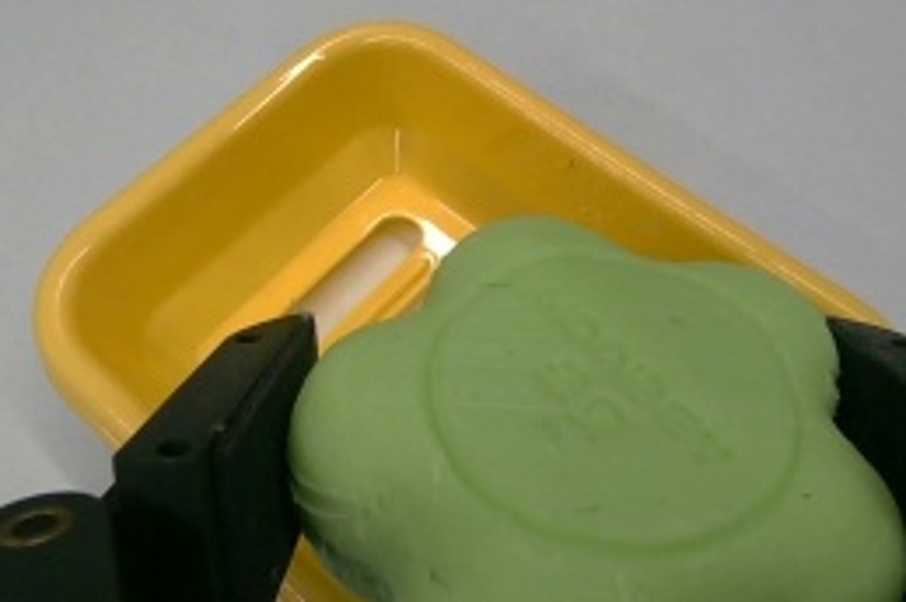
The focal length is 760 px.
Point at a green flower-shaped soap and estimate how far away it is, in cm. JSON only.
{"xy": [585, 488], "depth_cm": 6.7}
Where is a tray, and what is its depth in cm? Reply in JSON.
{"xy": [390, 145], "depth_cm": 16.2}
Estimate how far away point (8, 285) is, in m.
0.164
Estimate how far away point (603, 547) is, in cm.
6.3
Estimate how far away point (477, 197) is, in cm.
15.8
